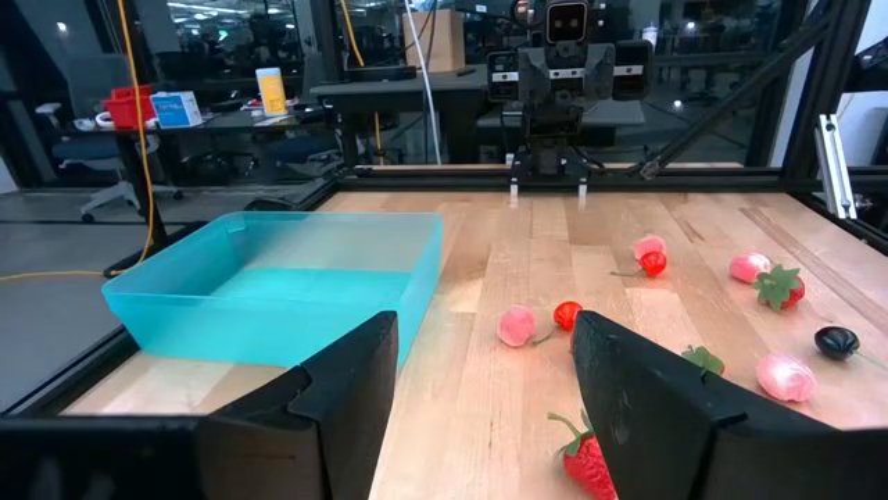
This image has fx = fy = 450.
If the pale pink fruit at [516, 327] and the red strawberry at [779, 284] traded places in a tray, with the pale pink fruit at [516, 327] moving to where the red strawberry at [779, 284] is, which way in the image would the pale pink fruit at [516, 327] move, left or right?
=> right
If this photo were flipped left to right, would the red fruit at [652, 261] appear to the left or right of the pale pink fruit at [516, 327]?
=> left
